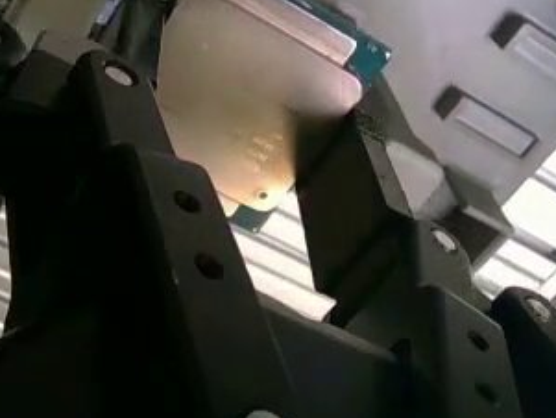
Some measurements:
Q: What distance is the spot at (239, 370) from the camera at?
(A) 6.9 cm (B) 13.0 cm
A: A
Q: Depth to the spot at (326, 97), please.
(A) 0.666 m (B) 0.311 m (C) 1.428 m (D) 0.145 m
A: D
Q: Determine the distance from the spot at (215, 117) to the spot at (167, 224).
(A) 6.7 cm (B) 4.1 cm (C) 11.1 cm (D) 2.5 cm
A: A
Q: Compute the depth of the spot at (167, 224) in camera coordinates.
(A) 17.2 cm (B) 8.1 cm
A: B
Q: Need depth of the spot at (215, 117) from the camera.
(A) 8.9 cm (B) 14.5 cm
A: B
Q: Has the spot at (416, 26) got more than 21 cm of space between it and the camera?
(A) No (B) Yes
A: B
